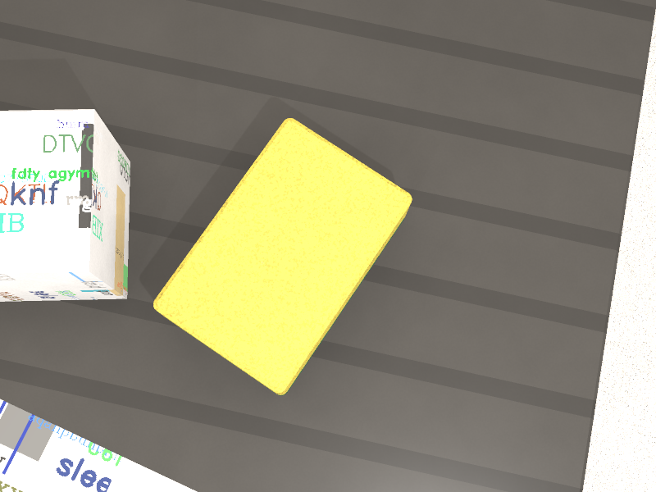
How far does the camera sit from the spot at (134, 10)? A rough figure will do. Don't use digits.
Forty-four centimetres.
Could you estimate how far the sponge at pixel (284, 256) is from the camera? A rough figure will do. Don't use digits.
Thirty-eight centimetres.
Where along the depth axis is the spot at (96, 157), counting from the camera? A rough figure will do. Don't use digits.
Thirty-six centimetres.
